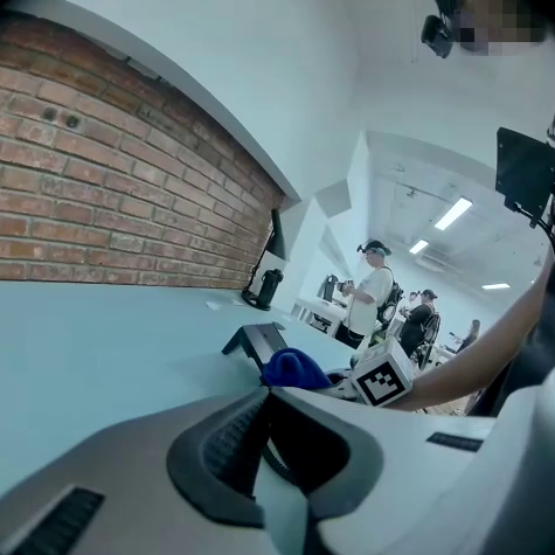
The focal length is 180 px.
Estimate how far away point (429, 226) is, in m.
3.215
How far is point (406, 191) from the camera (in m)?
2.573
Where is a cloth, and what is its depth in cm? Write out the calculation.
Pixel: (290, 366)
Endpoints: (266, 365), (322, 370)
Size in pixels = √((322 − 266)² + (370 − 365)²) = 56 px
Physical size ≈ 10.4 cm
Distance = focal length × physical size ÷ size in pixels = 180 × 10.4 ÷ 56 = 33.4 cm
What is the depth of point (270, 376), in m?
0.310
